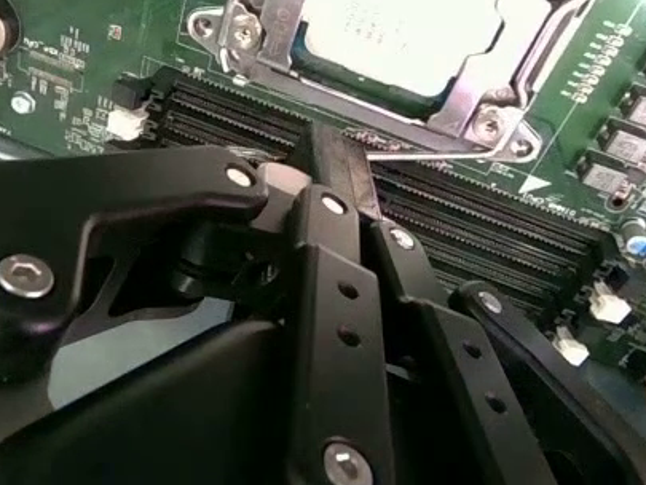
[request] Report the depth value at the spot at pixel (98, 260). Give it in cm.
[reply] approximately 9.6 centimetres
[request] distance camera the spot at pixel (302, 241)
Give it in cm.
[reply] approximately 10.6 centimetres
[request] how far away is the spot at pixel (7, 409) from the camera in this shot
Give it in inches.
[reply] approximately 2.8 inches
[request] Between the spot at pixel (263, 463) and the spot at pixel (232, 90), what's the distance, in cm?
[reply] approximately 13.3 centimetres
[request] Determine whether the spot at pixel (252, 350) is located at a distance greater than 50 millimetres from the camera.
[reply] yes
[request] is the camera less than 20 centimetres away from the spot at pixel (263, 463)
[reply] yes
